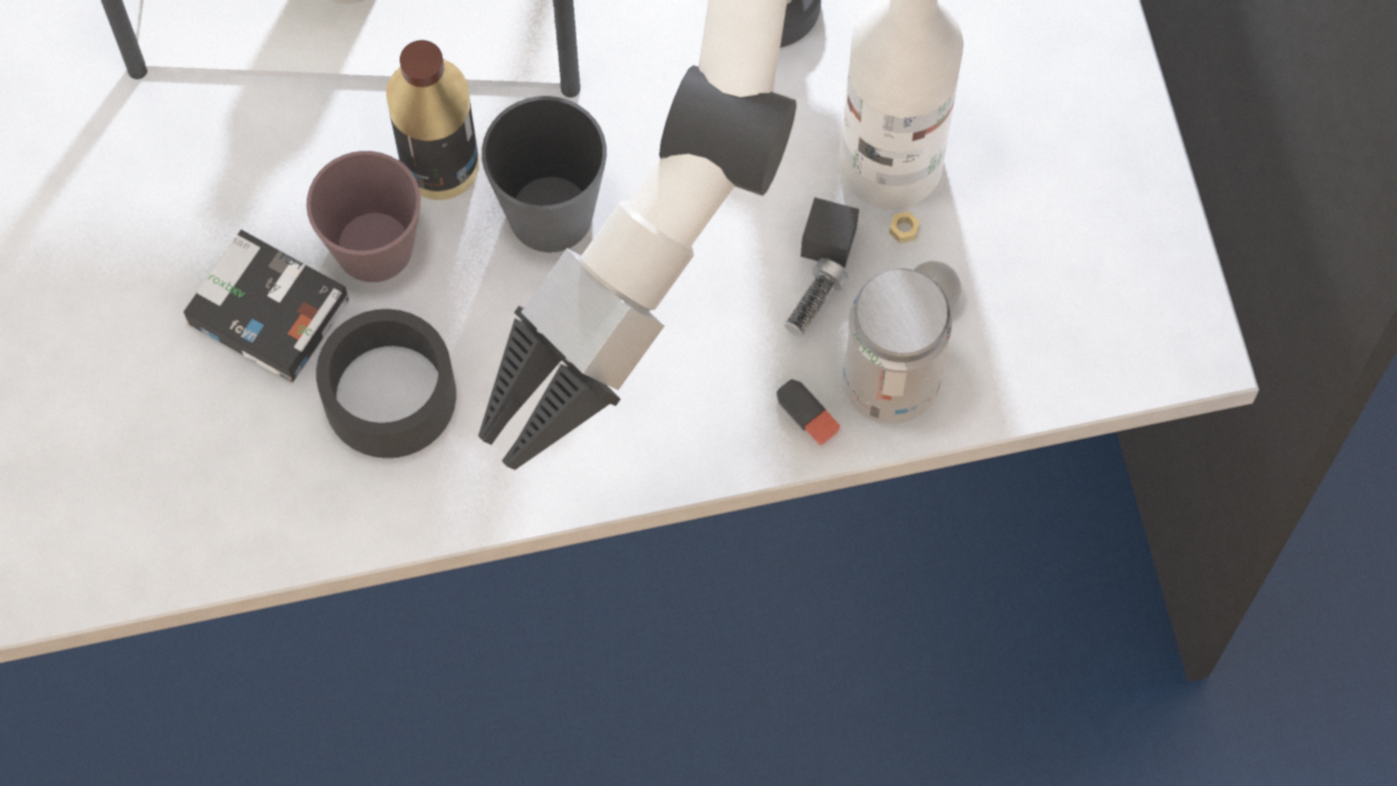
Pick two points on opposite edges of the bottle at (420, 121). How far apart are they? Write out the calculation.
Physical size ≈ 5.5 cm
Opposite edges: (392, 126), (471, 113)
Size in pixels = √((471 − 392)² + (126 − 113)²) = 80 px
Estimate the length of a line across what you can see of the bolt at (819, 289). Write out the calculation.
Physical size ≈ 6.0 cm
Opposite edges: (791, 332), (837, 264)
Size in pixels = √((837 − 791)² + (332 − 264)²) = 82 px
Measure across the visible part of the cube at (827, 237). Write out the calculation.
Physical size ≈ 4.0 cm
Opposite edges: (822, 257), (837, 203)
Size in pixels = √((837 − 822)² + (257 − 203)²) = 56 px
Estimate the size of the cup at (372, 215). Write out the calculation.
Physical size ≈ 8.9 cm
Opposite edges: (331, 161), (408, 262)
Size in pixels = √((408 − 331)² + (262 − 161)²) = 127 px
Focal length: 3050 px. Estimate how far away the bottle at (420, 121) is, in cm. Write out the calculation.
Depth = focal length × physical size / size in pixels = 3050 × 5.5 / 80 = 209.7 cm
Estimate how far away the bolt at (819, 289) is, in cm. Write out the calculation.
Depth = focal length × physical size / size in pixels = 3050 × 6.0 / 82 = 223.2 cm
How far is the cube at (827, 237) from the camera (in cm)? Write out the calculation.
Depth = focal length × physical size / size in pixels = 3050 × 4.0 / 56 = 217.9 cm
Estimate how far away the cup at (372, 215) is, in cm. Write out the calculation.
Depth = focal length × physical size / size in pixels = 3050 × 8.9 / 127 = 213.7 cm
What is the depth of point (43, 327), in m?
2.18
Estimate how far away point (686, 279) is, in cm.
219.7
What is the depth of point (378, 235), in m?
2.20
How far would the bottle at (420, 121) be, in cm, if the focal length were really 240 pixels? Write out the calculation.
Depth = focal length × physical size / size in pixels = 240 × 5.5 / 80 = 16.5 cm
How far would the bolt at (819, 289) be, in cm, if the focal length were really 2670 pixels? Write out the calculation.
Depth = focal length × physical size / size in pixels = 2670 × 6.0 / 82 = 195.4 cm
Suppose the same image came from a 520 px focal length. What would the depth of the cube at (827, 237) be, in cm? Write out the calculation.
Depth = focal length × physical size / size in pixels = 520 × 4.0 / 56 = 37.1 cm
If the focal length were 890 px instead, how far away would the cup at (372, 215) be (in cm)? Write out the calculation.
Depth = focal length × physical size / size in pixels = 890 × 8.9 / 127 = 62.4 cm
